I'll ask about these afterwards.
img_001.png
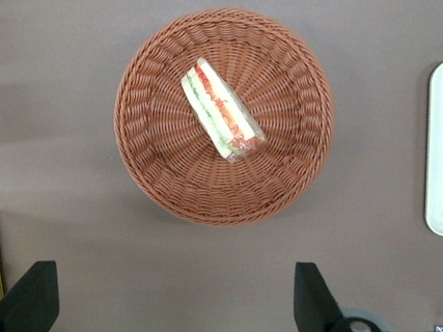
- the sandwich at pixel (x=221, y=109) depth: 48.1 centimeters
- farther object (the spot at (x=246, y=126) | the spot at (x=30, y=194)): the spot at (x=30, y=194)
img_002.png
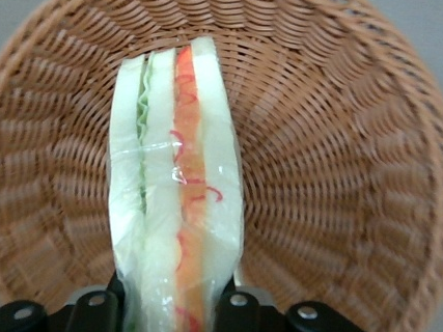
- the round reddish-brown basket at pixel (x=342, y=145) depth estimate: 26.1 centimeters
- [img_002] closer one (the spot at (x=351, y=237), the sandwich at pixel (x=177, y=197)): the sandwich at pixel (x=177, y=197)
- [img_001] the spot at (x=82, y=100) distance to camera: 58.4 centimeters
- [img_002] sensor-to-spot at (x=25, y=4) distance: 27.1 centimeters
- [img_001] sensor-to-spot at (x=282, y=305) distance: 66.5 centimeters
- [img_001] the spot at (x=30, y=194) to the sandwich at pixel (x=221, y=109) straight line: 34.7 centimeters
